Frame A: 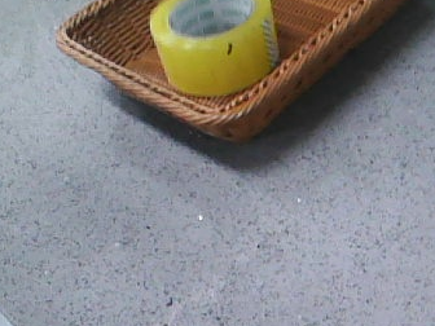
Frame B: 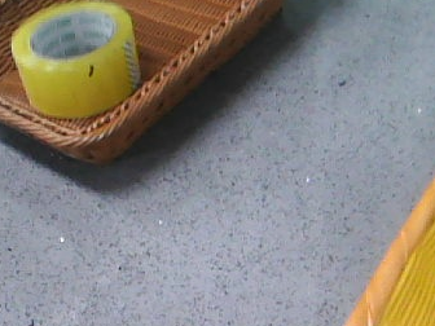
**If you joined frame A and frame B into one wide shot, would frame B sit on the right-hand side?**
Yes

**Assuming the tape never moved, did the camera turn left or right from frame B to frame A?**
Left

